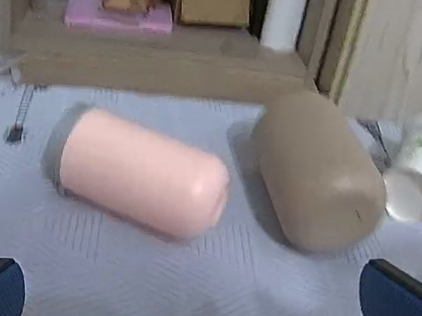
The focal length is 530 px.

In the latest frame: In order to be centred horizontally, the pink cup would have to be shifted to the right.
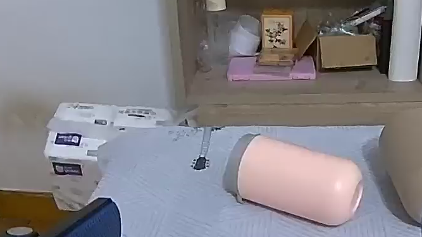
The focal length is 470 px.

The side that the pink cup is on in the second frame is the right.
